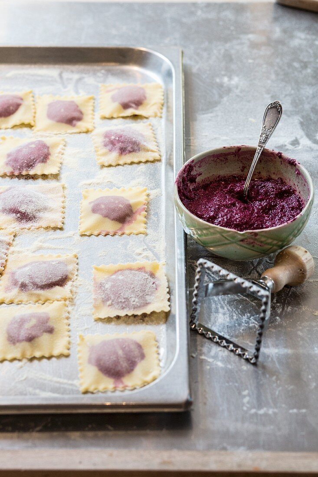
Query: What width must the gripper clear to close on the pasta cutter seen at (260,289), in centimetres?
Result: Approximately 8.6 centimetres.
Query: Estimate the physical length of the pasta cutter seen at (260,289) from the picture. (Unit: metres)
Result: Approximately 0.129 metres.
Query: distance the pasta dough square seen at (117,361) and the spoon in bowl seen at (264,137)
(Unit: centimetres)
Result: Approximately 27.3 centimetres.
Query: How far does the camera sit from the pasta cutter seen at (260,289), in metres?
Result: Approximately 0.643 metres.
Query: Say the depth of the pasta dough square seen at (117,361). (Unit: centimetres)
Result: Approximately 65.6 centimetres.
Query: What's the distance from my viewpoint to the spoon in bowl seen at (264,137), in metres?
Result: Approximately 0.749 metres.
